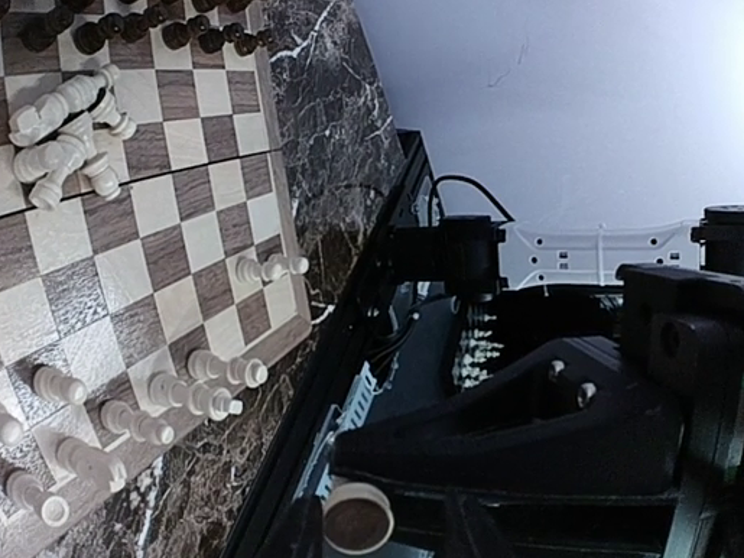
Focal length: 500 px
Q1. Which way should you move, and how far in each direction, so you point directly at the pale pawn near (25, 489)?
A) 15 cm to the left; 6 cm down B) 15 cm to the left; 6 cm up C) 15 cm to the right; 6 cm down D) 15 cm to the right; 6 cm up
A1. A) 15 cm to the left; 6 cm down

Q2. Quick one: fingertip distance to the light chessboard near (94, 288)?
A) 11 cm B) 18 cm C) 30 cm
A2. B) 18 cm

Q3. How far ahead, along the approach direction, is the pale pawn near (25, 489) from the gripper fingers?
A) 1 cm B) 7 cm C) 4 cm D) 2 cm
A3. C) 4 cm

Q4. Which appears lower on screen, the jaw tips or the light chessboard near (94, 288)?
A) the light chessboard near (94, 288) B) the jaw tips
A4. B) the jaw tips

